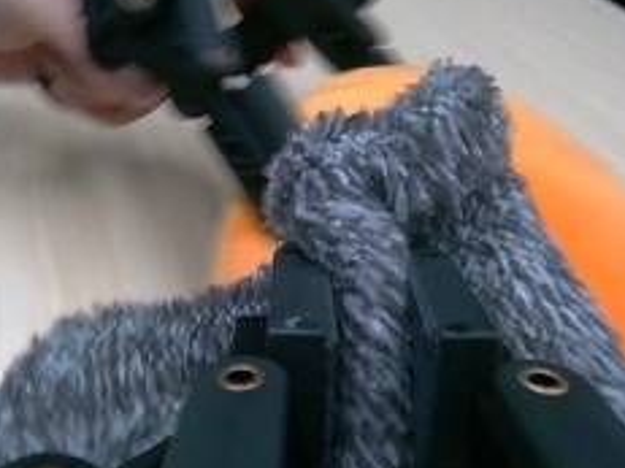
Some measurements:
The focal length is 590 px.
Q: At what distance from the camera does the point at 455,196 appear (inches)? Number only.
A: 3.9
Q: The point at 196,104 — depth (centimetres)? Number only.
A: 14.6
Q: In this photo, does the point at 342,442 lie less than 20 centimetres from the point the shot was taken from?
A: yes
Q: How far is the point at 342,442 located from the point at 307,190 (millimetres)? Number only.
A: 38
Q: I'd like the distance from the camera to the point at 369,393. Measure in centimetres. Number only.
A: 8.0
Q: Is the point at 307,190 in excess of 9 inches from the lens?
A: no
